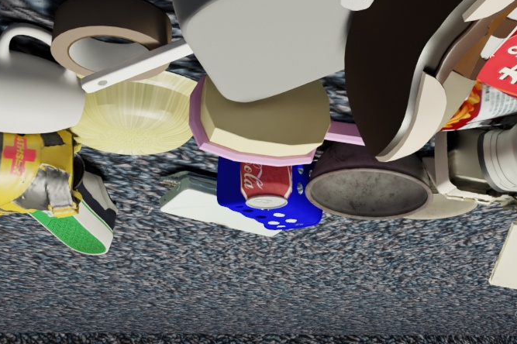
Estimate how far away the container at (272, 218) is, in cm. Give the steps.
Edge pixels: (218, 202), (322, 211)
Physical size ≈ 12.5 cm
Apparent size = √((322 − 218)² + (211 − 202)²) = 104 px
Focal length ≈ 710 px
Depth = focal length × physical size ÷ apparent size = 710 × 12.5 ÷ 104 = 85.3 cm
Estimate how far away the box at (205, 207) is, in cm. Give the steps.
Edge pixels: (159, 202), (279, 231)
Physical size ≈ 16.8 cm
Apparent size = √((279 − 159)² + (231 − 202)²) = 123 px
Depth = focal length × physical size ÷ apparent size = 710 × 16.8 ÷ 123 = 97.0 cm
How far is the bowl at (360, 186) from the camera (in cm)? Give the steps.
Edge pixels: (310, 174), (432, 194)
Physical size ≈ 14.3 cm
Apparent size = √((432 − 310)² + (194 − 174)²) = 124 px
Depth = focal length × physical size ÷ apparent size = 710 × 14.3 ÷ 124 = 81.9 cm
